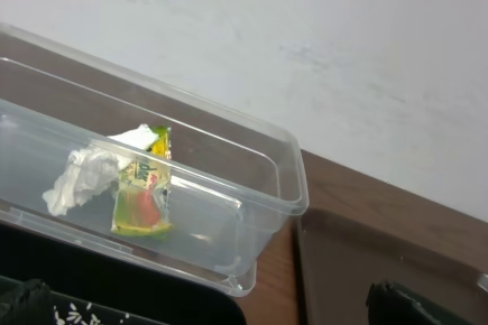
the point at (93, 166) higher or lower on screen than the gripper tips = Higher.
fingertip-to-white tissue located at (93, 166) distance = 19.1cm.
